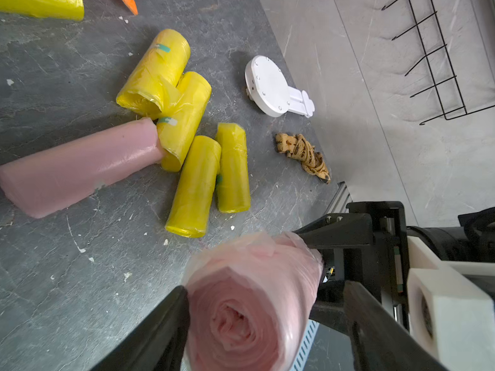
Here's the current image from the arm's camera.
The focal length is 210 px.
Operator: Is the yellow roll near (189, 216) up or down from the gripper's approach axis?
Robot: Go down.
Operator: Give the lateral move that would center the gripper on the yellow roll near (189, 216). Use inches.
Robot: 3.9 in to the left or so.
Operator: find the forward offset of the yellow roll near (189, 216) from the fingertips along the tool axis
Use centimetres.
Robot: 15.8 cm more.
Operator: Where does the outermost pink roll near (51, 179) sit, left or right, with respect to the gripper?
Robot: I'm going with left.
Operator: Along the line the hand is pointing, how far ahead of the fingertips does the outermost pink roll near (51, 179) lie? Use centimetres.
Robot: Around 10.4 cm to go.
